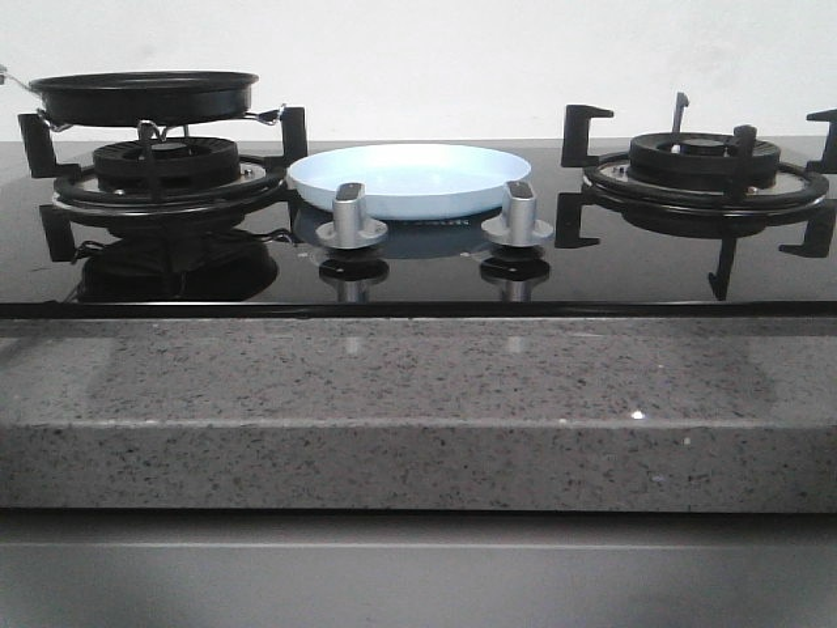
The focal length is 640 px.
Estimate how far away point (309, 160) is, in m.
0.532
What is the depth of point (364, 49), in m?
0.750
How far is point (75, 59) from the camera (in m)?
0.763
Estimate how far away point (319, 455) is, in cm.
23.8
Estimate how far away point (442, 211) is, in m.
0.422
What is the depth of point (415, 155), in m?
0.577
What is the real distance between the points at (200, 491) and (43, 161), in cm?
38.7
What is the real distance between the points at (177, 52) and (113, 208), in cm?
38.6
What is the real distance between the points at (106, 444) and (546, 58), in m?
0.671
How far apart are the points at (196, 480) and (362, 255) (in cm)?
16.3
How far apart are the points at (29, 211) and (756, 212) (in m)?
0.836
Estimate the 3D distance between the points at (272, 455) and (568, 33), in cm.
66.5
